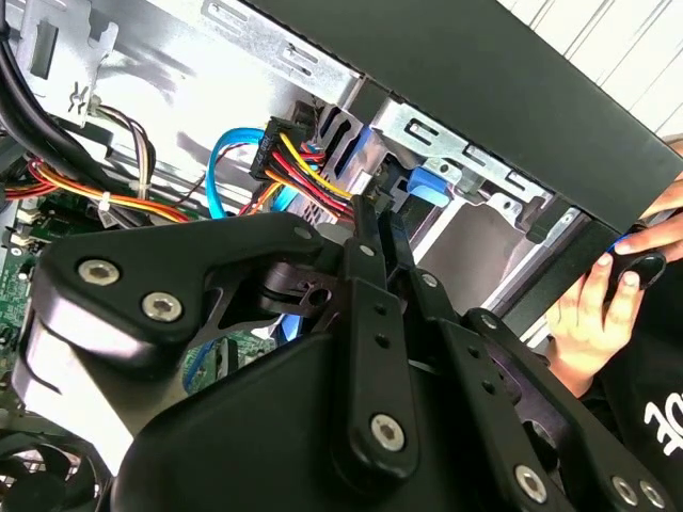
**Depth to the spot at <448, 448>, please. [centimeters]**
Its depth is about 7.6 cm.

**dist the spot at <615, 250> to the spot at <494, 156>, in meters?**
The distance is about 0.309 m.

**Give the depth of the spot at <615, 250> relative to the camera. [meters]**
Approximately 0.384 m.

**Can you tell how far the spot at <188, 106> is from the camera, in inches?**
11.0 in.

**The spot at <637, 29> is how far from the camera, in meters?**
Somewhere near 0.303 m.

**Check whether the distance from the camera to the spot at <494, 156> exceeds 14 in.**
No.

